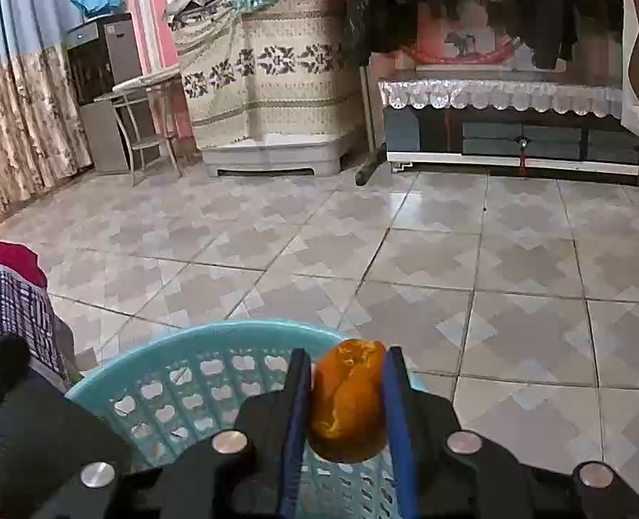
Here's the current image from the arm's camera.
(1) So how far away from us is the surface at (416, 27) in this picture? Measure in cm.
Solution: 176.7 centimetres
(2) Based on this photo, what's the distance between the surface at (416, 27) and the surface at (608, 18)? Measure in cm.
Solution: 89.2 centimetres
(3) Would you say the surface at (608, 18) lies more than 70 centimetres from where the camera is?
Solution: yes
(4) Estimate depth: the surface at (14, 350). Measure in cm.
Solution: 12.8 centimetres
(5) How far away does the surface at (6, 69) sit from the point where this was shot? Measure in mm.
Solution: 2042 millimetres
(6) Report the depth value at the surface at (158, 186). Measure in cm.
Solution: 221.8 centimetres
